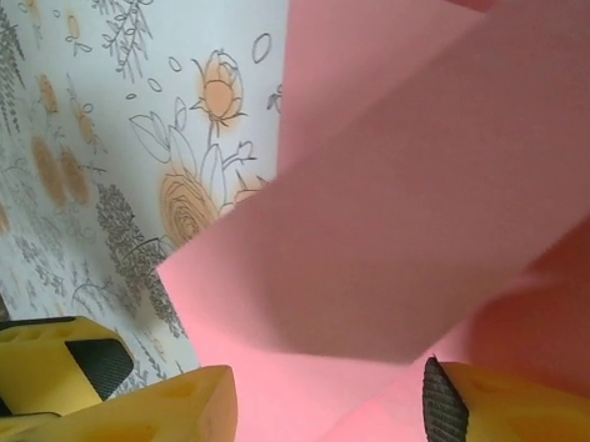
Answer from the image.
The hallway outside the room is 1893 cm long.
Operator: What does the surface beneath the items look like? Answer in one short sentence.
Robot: It is a pale surface with a pattern of line-drawn flowers and leaves in orange and grey.
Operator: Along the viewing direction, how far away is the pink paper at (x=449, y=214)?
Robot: 3.1 inches
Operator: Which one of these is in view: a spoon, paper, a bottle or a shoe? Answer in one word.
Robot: Paper
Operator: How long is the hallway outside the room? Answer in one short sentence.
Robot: The hallway is 1893 cm long.
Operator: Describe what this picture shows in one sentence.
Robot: Yellow and black gripper fingers are at the bottom edge of a close view of pink sheets that look like paper, lying over a floral-patterned surface.
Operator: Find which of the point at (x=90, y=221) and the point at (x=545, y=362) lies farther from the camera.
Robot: The point at (x=90, y=221)
